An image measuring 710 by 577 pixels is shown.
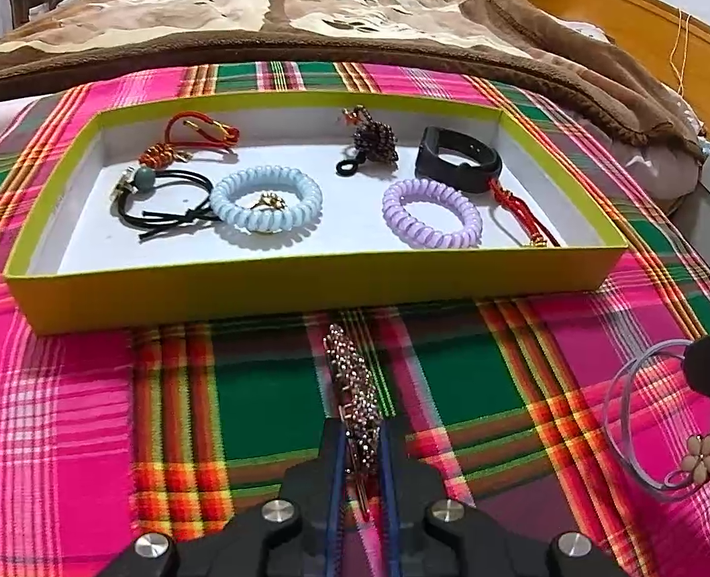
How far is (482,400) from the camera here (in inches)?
5.76

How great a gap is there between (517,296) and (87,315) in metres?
0.18

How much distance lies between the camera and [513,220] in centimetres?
22.6

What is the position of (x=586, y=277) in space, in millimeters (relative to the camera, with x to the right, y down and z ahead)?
(117, -8, 186)

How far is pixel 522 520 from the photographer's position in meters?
0.11

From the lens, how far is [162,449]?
116 mm

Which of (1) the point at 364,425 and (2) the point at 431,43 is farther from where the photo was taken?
(2) the point at 431,43

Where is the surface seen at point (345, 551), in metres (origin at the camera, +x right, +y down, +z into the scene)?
(-0.003, 0.077, 0.103)

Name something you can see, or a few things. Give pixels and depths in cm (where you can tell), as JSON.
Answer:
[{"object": "black band", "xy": [458, 158]}, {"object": "beaded crystal bracelet", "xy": [350, 379]}, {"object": "wooden headboard", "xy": [695, 57]}, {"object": "brown blanket", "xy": [266, 30]}, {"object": "purple coil tie", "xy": [432, 215]}, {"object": "flower charm", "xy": [696, 463], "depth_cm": 8.9}]

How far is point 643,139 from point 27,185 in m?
0.90

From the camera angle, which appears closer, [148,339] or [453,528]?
[453,528]

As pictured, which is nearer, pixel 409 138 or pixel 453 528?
pixel 453 528

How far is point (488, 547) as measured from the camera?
62 millimetres

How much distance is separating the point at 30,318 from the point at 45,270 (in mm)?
28

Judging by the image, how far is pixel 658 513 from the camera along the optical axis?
4.54 inches

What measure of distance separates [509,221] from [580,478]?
147 mm

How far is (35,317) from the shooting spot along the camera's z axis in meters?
0.12

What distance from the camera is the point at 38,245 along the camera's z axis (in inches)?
5.48
